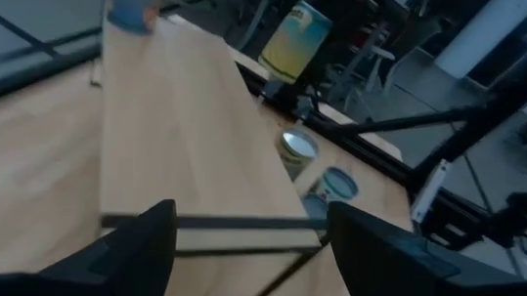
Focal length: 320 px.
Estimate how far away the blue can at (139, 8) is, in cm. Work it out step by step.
True size ≈ 5.8 cm
Endpoints: (113, 7), (159, 9)
Size in pixels = sqrt((159 - 113)^2 + (9 - 7)^2) = 46 px
Depth = focal length * true size / size in pixels = 320 * 5.8 / 46 = 40.3 cm
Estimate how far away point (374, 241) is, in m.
0.079
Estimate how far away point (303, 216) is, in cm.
31.5
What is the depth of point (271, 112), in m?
0.740
